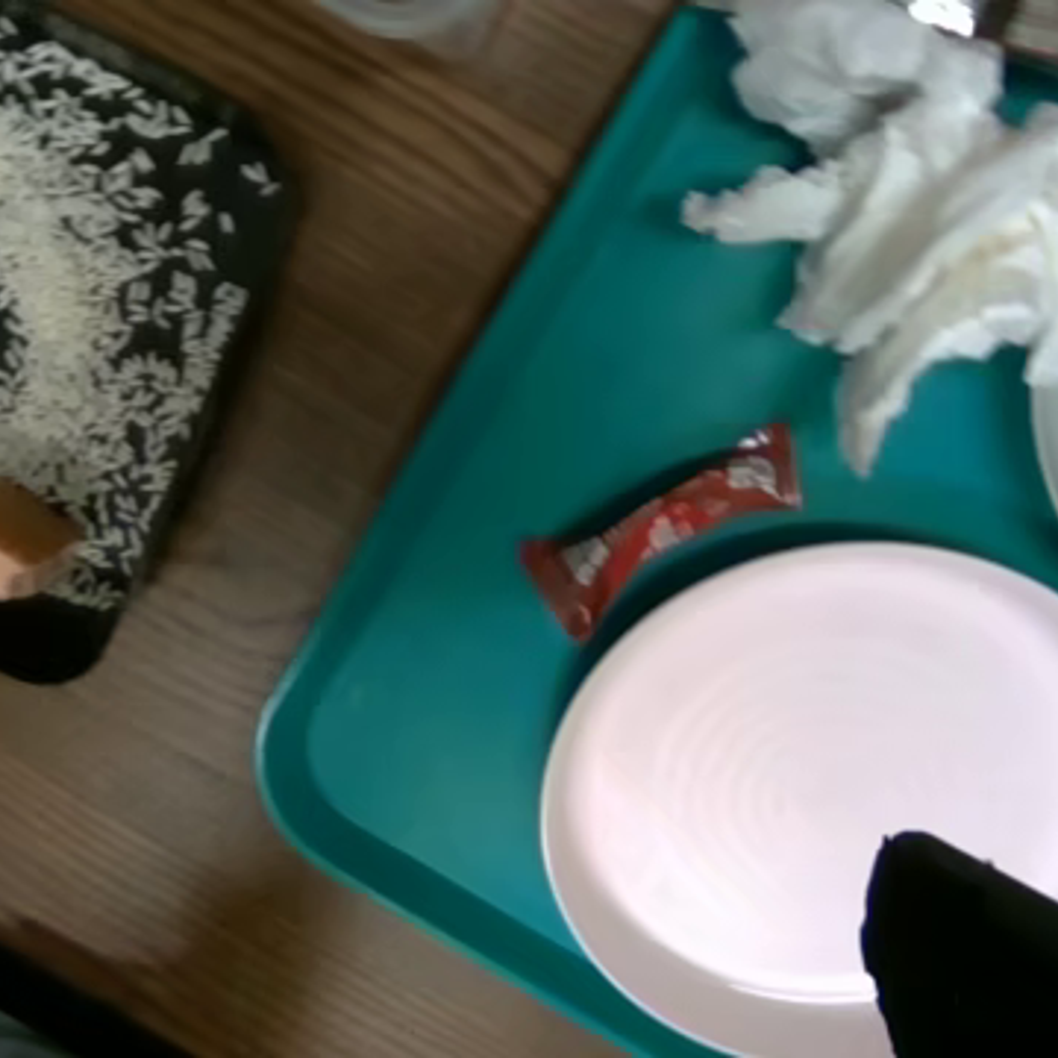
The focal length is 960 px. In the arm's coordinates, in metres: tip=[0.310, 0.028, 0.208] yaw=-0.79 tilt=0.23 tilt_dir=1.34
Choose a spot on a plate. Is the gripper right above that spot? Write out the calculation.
Plate: at (868, 692)
Where the gripper would land: (500, 467)
Offset right in the picture ≈ 0.118 m
Offset up in the picture ≈ -0.068 m
Picture right, in the arm's axes = (cos(yaw), sin(yaw)) = (cos(-0.79), sin(-0.79)) = (0.704, -0.710)
Picture up, in the arm's axes = (-sin(yaw), cos(yaw)) = (0.710, 0.704)
Move = offset right × picture right + offset up × picture up = 0.118 × (0.704, -0.710) + (-0.068) × (0.710, 0.704) = (0.035, -0.132) m
New position = tip + move = (0.310, 0.028) + (0.035, -0.132) = (0.345, -0.104) m
Distance to move = √(0.035² + (-0.132)²) = 0.137 m
Lined up (within 0.02 m)? 0.137 ≥ 0.02, so no
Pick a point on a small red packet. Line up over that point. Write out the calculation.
Small red packet: at (580, 571)
Where the gripper would land: (500, 467)
Offset right in the picture ≈ 0.026 m
Offset up in the picture ≈ -0.028 m
Picture right, in the arm's axes = (cos(yaw), sin(yaw)) = (cos(-0.79), sin(-0.79)) = (0.704, -0.710)
Picture up, in the arm's axes = (-sin(yaw), cos(yaw)) = (0.710, 0.704)
Move = offset right × picture right + offset up × picture up = 0.026 × (0.704, -0.710) + (-0.028) × (0.710, 0.704) = (-0.002, -0.038) m
New position = tip + move = (0.310, 0.028) + (-0.002, -0.038) = (0.308, -0.010) m
Distance to move = √((-0.002)² + (-0.038)²) = 0.038 m
Lined up to begin with (within 0.02 m)? 0.038 ≥ 0.02, so no
